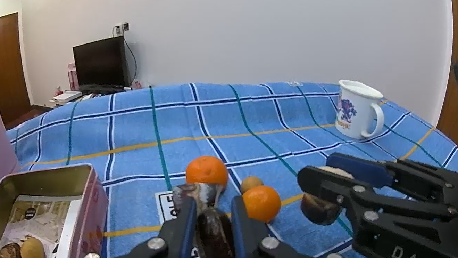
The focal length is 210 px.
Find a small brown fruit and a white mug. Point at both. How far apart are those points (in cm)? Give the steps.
Small brown fruit: at (251, 180), depth ~ 22.0 cm
White mug: at (357, 105), depth ~ 31.8 cm
Gap across the image ~ 25.1 cm
Depth gap = 31.8 - 22.0 = 9.8 cm
Distance = sqrt(gap across the image**2 + depth gap**2) = sqrt(25.1**2 + 9.8**2) = 26.9 cm
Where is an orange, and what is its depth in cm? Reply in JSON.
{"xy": [263, 202], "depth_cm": 18.6}
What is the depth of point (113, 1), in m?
1.41
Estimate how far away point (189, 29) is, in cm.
132.7
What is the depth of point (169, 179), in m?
0.25
